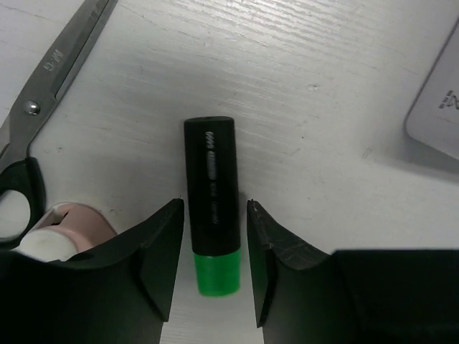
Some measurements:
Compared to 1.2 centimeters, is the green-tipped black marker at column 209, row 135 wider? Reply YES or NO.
YES
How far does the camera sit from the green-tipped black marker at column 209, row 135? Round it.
Estimated at 13 centimeters.
